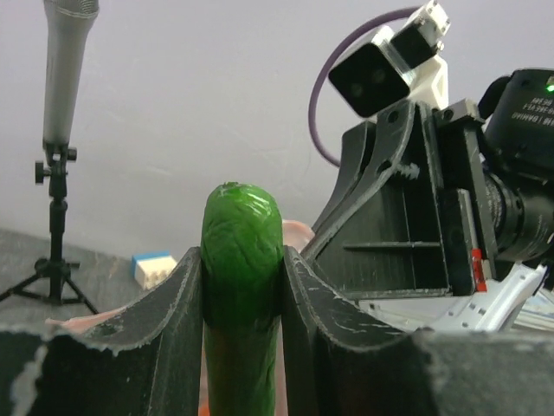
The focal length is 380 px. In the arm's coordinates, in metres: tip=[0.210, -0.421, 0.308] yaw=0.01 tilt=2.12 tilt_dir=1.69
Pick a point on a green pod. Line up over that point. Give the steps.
Green pod: pixel (241, 230)
Spot straight below the gripper: below the image
Error right in the image ≈ -0.004 m
Error up in the image ≈ -0.029 m (measured parallel to the ground, though from here the point appears above the landing spot)
Image right, in the arm's axes = (cos(yaw), sin(yaw)) = (cos(0.01), sin(0.01)) = (1.000, 0.010)
Image up, in the arm's axes = (-sin(yaw), cos(yaw)) = (-0.010, 1.000)
Move = error right * image right + error up * image up = -0.004 * (1.000, 0.010) + (-0.029) * (-0.010, 1.000) = (-0.004, -0.029) m
Target = tip + move = (0.210, -0.421) + (-0.004, -0.029) = (0.206, -0.450) m
Distance to move = sqrt((-0.004)^2 + (-0.029)^2) = 0.029 m
Lined up to begin with (within 0.02 m)? 0.029 >= 0.02, so no
